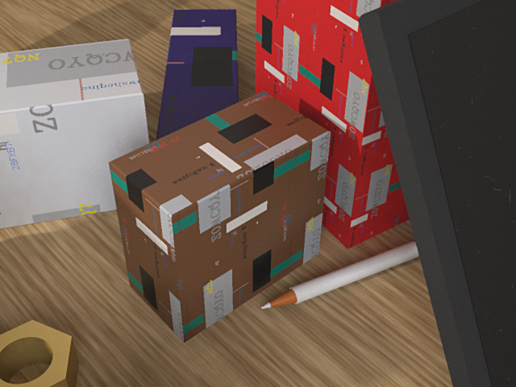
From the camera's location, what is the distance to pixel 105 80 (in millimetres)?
360

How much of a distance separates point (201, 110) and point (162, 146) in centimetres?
10.8

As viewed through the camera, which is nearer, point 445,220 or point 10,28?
point 445,220

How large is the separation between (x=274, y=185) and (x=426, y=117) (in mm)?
125

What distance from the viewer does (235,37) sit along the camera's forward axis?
481 mm

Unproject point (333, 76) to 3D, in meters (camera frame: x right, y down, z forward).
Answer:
(0.037, -0.057, 0.326)

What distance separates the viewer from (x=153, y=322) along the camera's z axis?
334 millimetres

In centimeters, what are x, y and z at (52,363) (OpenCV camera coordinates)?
(-9.0, 7.4, 29.1)

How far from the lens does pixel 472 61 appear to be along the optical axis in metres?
0.200

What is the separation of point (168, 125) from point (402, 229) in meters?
0.151

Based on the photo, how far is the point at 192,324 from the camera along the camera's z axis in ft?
1.050

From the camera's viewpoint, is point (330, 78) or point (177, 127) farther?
point (177, 127)

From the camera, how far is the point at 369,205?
0.361 meters

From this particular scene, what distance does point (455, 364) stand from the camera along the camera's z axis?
8.42 inches

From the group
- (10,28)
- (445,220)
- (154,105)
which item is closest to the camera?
(445,220)

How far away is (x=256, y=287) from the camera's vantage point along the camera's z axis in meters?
0.343

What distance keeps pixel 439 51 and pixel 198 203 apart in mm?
124
